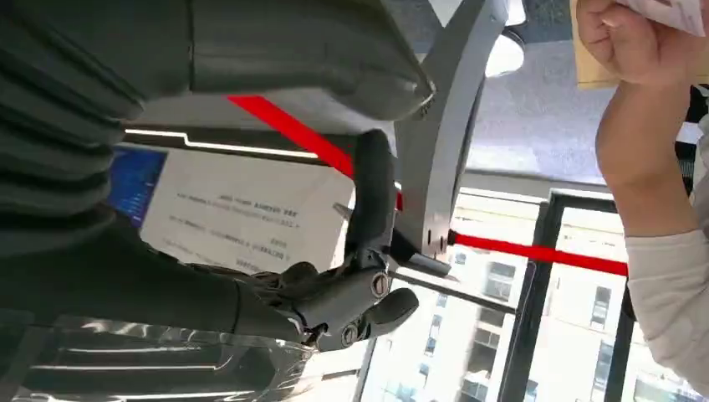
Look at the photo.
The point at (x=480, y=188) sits ten feet from the camera.
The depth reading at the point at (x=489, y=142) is eight feet.
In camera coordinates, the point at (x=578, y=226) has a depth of ten feet.
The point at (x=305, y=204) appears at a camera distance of ten feet.
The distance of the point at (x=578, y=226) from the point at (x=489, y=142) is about four feet.
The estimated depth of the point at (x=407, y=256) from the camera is three feet.
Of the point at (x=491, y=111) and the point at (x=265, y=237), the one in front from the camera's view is the point at (x=491, y=111).
